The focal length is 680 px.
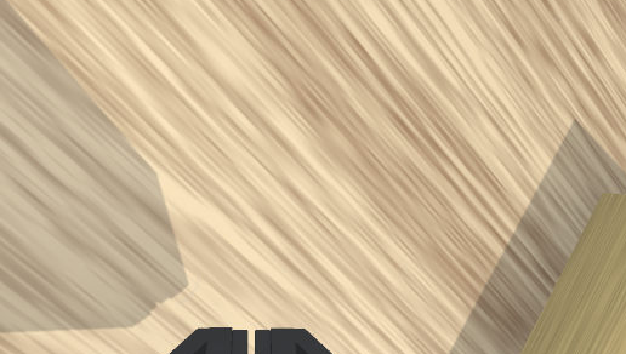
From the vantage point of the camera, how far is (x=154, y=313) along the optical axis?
0.109m

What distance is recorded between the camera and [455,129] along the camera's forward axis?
138mm

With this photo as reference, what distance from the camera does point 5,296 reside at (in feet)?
0.319

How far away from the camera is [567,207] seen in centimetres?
15.6

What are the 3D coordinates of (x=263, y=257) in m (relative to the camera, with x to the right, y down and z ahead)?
(-0.009, 0.014, 0.118)

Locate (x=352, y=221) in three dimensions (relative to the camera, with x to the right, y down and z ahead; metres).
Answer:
(0.007, 0.008, 0.127)

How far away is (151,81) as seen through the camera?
0.350 feet

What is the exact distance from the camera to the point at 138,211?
4.20 inches

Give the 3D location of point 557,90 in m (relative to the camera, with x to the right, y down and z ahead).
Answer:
(0.052, -0.019, 0.152)

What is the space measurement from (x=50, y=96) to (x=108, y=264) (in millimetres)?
27

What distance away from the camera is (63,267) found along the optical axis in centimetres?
10.1

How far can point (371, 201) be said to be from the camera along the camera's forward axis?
12.9cm

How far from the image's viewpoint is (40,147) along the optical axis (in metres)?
0.099
